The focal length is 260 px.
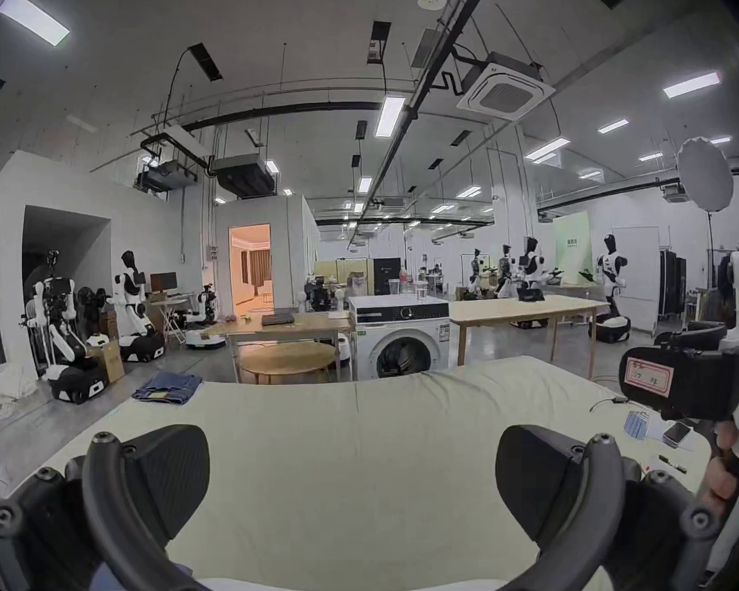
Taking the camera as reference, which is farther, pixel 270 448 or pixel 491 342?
pixel 491 342

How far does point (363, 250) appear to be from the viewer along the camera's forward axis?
25.964 ft

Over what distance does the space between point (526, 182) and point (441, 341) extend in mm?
6571

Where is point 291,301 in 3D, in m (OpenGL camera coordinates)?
(-1.910, -0.141, -6.116)

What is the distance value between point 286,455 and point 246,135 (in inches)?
310.31

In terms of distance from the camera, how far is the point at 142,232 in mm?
3683

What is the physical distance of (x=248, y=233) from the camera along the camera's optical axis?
19.721ft

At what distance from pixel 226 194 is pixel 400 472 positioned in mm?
7127

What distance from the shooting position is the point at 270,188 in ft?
18.23

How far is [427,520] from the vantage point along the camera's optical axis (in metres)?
0.36

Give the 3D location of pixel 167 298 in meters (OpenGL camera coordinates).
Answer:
(-3.796, -0.030, -3.828)

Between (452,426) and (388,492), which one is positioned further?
(452,426)

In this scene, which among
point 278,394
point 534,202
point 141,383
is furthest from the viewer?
point 534,202

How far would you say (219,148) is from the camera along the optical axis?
4.97 m

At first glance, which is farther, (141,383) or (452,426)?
(141,383)

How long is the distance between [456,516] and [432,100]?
6.95 metres

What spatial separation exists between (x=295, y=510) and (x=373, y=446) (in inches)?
11.38

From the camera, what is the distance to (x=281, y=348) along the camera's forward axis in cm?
198.6

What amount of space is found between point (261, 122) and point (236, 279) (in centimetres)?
425.5

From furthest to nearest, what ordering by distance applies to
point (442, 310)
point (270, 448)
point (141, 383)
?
point (141, 383) → point (442, 310) → point (270, 448)

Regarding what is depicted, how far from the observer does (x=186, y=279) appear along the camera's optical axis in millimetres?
4882

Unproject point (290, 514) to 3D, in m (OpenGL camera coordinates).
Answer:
(-0.149, -0.441, -0.371)

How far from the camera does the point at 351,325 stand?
1.52 metres
